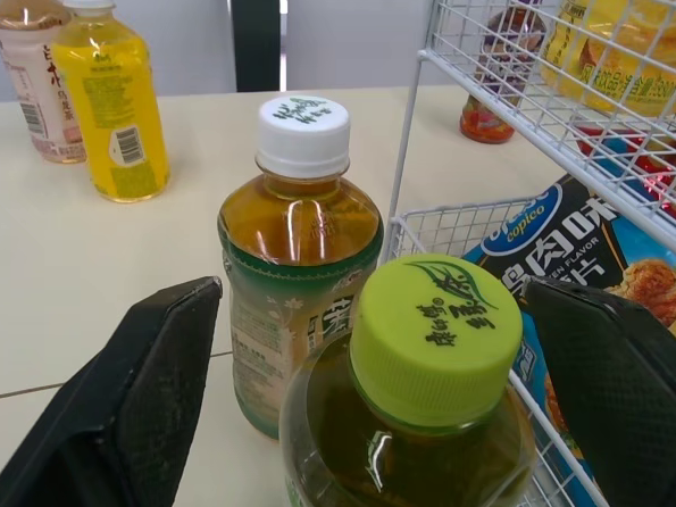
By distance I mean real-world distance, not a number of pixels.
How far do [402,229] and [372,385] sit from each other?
20.7 cm

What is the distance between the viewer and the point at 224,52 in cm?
71.3

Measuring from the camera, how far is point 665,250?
0.573 feet

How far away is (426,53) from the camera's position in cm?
21.7

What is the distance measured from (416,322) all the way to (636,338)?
0.107ft

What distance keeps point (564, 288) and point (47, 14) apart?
416mm

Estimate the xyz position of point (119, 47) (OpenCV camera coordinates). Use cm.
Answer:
(-14.8, -14.0, 30.0)

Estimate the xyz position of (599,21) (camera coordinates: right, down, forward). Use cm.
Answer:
(10.3, -9.2, 17.5)

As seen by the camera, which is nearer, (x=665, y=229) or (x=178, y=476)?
(x=178, y=476)

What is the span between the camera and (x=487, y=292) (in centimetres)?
8.1

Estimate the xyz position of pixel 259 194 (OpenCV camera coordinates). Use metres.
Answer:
(-0.028, -0.021, 0.159)

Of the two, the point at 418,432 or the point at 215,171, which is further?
the point at 215,171

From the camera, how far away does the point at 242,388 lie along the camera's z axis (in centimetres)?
20.9

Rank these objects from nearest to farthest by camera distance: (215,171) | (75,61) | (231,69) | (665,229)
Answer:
1. (665,229)
2. (75,61)
3. (215,171)
4. (231,69)

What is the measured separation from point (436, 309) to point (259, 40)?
2.200ft

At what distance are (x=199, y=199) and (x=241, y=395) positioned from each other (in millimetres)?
213

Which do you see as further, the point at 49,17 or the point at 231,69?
the point at 231,69

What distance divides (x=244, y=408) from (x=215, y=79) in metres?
0.647

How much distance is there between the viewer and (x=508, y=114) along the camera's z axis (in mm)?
174

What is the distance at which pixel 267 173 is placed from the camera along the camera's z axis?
14.9 cm

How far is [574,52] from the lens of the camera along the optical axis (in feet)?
0.592

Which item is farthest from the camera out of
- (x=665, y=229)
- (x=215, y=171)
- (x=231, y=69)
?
(x=231, y=69)

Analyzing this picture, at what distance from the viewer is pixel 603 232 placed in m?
0.195
